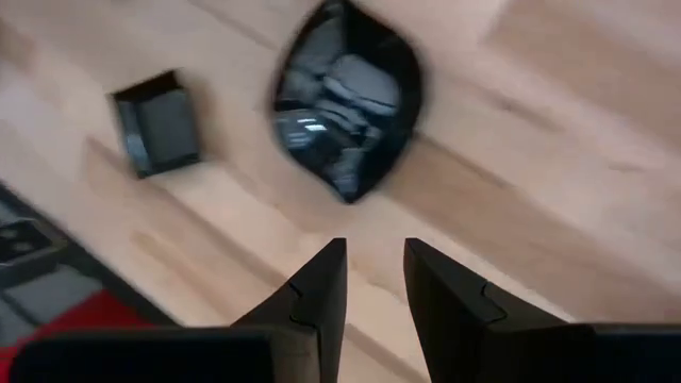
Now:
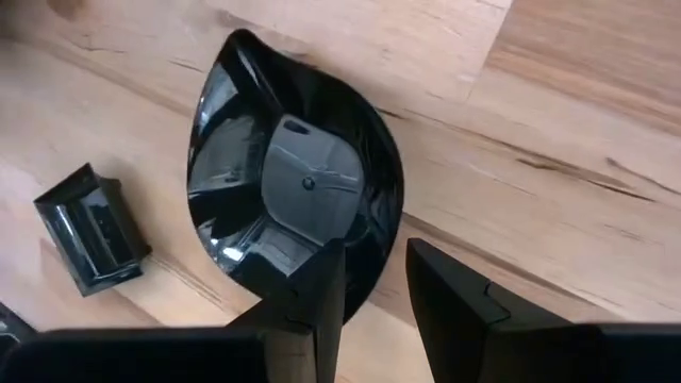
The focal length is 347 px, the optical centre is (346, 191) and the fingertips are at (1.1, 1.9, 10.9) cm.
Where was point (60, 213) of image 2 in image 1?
[126, 109]
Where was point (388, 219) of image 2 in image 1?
[402, 133]
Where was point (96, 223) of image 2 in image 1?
[163, 120]
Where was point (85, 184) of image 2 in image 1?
[154, 90]
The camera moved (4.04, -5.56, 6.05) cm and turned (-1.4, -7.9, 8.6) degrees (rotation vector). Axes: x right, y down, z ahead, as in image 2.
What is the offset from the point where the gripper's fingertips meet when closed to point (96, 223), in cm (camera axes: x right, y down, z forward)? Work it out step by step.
Same point in image 1: (163, 120)
Lens distortion: small
Corrected for the turn = (163, 120) rotated by (1.4, 7.9, -8.6) degrees = (211, 139)
Parallax in x = 211 - 96 = 115 px
Pixels from centre = 211 - 346 = -135 px
Depth = (focal length × move right - pixels from centre × move ahead) / parallax = (347 × 4.04 - (-135) × 6.05) / 115 = (1401.88 - (-816.75)) / 115 = 2218.63 / 115 = 19.3 cm
Right of the camera ≈ -14.2 cm
Down from the camera ≈ 1.8 cm
From the fingertips = (right, down, depth) - fingertips = (-14.2, 1.8, 19.3) - (1.1, 1.9, 10.9) = (-15.3, -0.1, 8.4) cm
Between the fingers? no
